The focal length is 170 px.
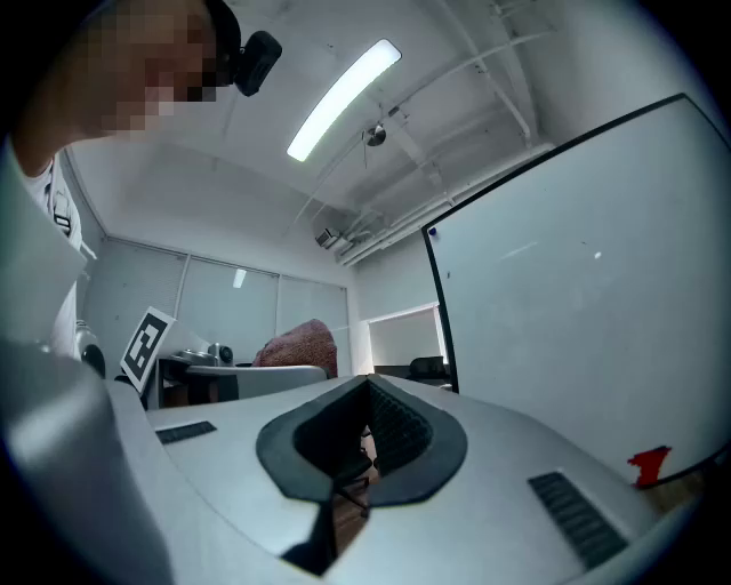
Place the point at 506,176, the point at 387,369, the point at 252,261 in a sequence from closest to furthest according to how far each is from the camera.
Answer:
the point at 506,176 → the point at 252,261 → the point at 387,369

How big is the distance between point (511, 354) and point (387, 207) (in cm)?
302.8

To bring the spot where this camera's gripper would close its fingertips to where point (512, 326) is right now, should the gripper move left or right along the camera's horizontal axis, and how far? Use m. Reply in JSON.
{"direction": "right", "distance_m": 0.379}

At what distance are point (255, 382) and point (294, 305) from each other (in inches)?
96.37

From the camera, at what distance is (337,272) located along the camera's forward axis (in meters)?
3.072

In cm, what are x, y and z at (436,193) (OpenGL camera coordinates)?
(108.7, 150.9, -236.6)

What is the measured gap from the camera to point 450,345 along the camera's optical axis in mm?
490

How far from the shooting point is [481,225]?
0.444 m

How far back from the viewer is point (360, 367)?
9.380 ft

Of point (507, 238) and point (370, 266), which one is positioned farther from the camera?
point (370, 266)

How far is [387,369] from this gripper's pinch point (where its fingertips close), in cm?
279.3

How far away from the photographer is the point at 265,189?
2.318 m

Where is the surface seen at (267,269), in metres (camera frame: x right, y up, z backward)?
(-1.361, 0.297, -2.172)

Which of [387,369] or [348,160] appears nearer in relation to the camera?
[348,160]

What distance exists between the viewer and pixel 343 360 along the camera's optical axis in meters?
2.700

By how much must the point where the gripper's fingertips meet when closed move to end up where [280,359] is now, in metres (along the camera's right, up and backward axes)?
(-0.064, -0.003, -0.021)

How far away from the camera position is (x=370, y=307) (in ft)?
9.972

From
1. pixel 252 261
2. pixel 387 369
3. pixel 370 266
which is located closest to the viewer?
pixel 252 261

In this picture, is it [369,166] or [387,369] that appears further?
[387,369]

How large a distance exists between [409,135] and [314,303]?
8.628 ft

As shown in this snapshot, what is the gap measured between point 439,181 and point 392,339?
257.1 cm

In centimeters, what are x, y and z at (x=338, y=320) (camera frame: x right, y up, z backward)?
(-47.2, -50.0, -283.6)

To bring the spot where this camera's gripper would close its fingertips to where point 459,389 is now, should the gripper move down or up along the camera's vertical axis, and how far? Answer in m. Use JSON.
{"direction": "down", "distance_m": 0.245}

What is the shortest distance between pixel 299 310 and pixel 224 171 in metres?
2.467

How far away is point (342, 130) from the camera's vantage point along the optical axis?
1649 mm

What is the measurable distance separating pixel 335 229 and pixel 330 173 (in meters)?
1.525

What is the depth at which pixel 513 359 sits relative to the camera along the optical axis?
345mm
